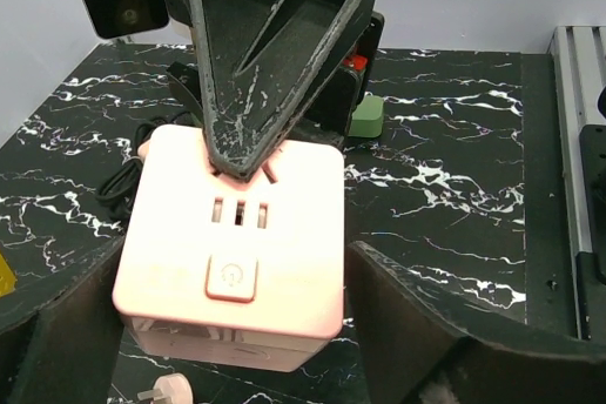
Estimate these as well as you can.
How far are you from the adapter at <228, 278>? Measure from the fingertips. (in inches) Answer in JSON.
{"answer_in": 1.3}
